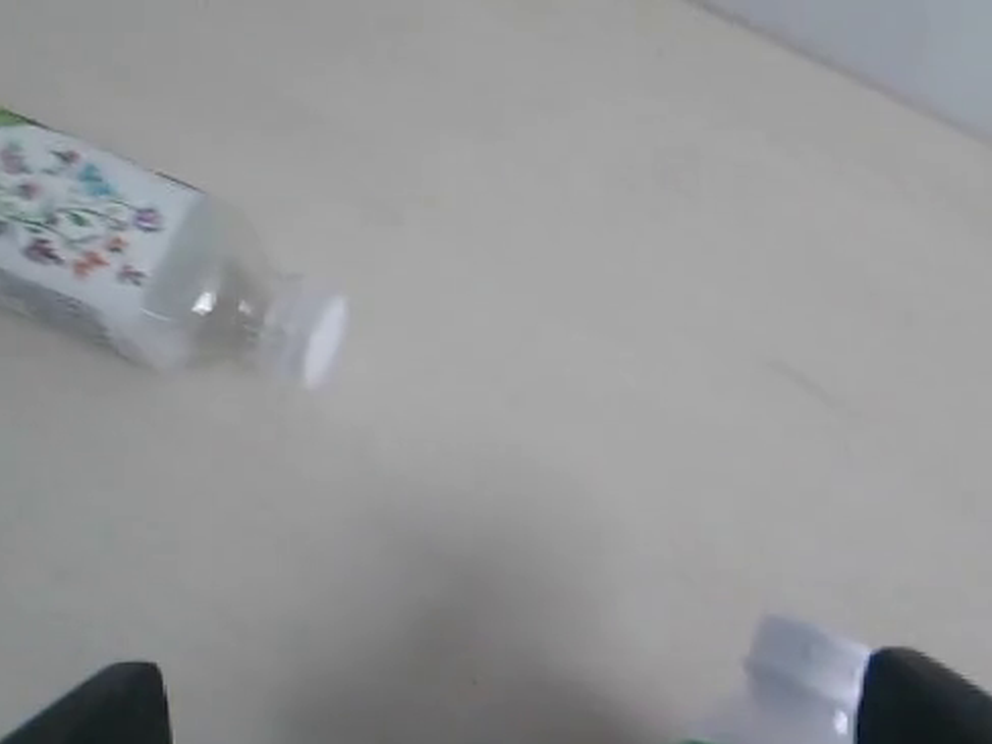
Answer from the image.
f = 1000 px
**Question:** If the arm adds an item to the right end of the row formed by the bottle located at x=1, y=204 and the white cap located at x=304, y=331, which one does it go next to, the white cap located at x=304, y=331 or the bottle located at x=1, y=204?
**Answer:** the white cap

**Question:** Suppose the bottle located at x=1, y=204 leans over sideways onto the white cap located at x=304, y=331. Which side of the bottle located at x=1, y=204 should be propped, left or right, camera's view?
**Answer:** right

**Question:** Which of the bottle located at x=1, y=204 or the white cap located at x=304, y=331 sits with a smaller gap to the image's upper border?
**Answer:** the bottle

**Question:** Moving your eyes upward from the bottom of the picture, which do you hit first: the white cap located at x=304, y=331 or the bottle located at x=1, y=204?
**Answer:** the white cap

